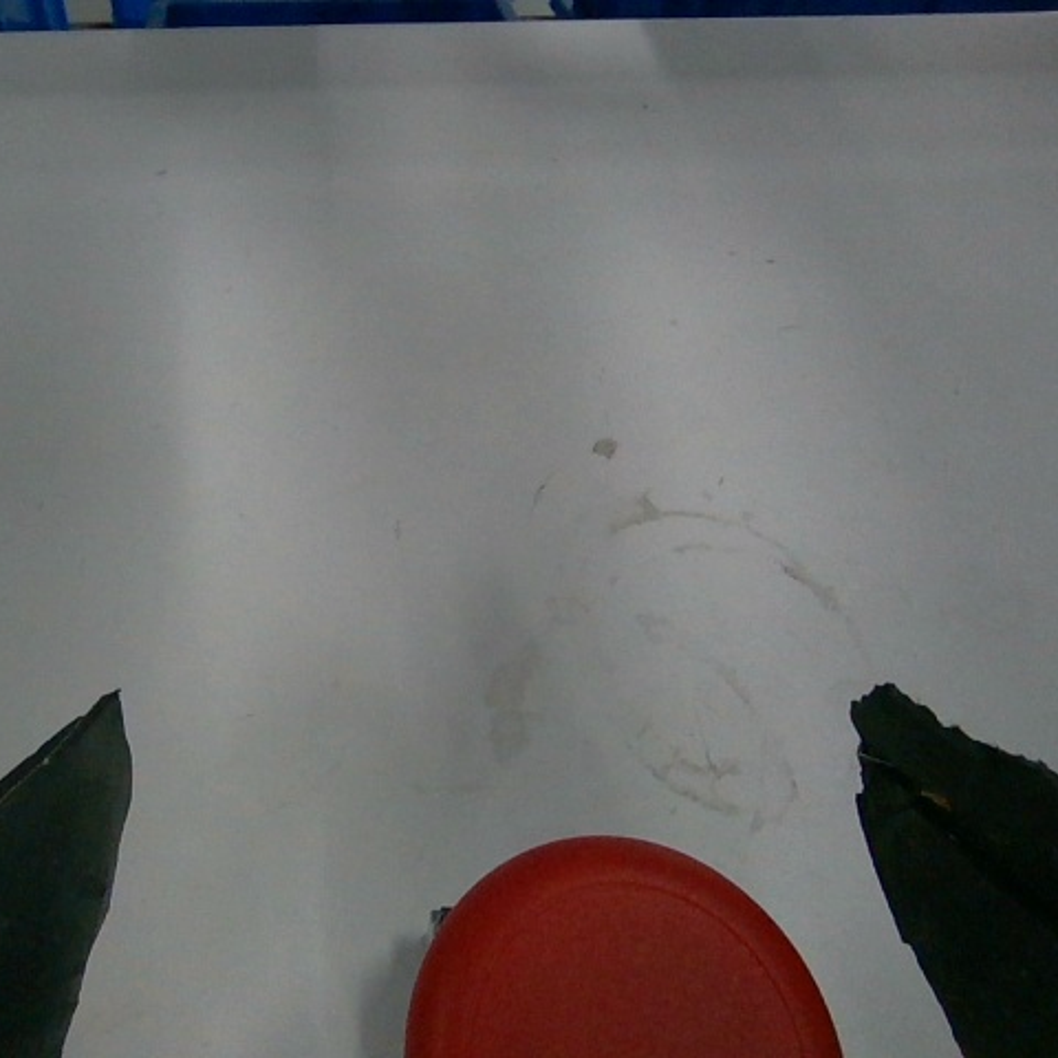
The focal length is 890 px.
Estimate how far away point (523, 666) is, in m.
0.172
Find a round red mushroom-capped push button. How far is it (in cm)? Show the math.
Location: (627, 962)
Opposite edges: (430, 946), (792, 946)
Size in pixels = 792 - 430 = 362 px
True size ≈ 3.5 cm
Distance from the camera = focal length · true size / size in pixels = 890 · 3.5 / 362 = 8.6 cm
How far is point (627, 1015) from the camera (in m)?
0.078
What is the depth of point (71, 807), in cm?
8.6
